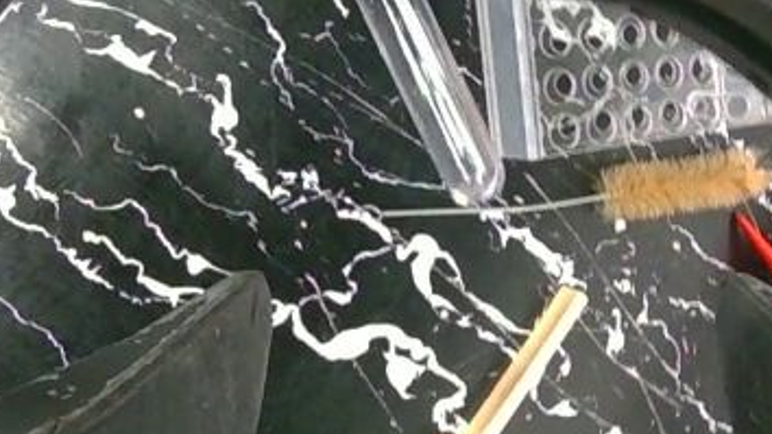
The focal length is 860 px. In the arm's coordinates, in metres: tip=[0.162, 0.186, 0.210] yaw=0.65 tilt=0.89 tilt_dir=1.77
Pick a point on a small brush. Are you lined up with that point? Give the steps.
Small brush: pixel (677, 184)
Where the gripper would land if lowered straight down: (244, 192)
Offset right in the picture ~ 0.193 m
Offset up in the picture ~ -0.006 m
Picture right, in the arm's axes = (cos(yaw), sin(yaw)) = (cos(0.65), sin(0.65)) = (0.796, 0.605)
Picture up, in the arm's axes = (-sin(yaw), cos(yaw)) = (-0.605, 0.796)
Move = offset right * picture right + offset up * picture up = 0.193 * (0.796, 0.605) + (-0.006) * (-0.605, 0.796) = (0.157, 0.112) m
Target = tip + move = (0.162, 0.186) + (0.157, 0.112) = (0.319, 0.298) m
Distance to move = sqrt(0.157**2 + 0.112**2) = 0.193 m
Lined up (within 0.02 m)? 0.193 >= 0.02, so no
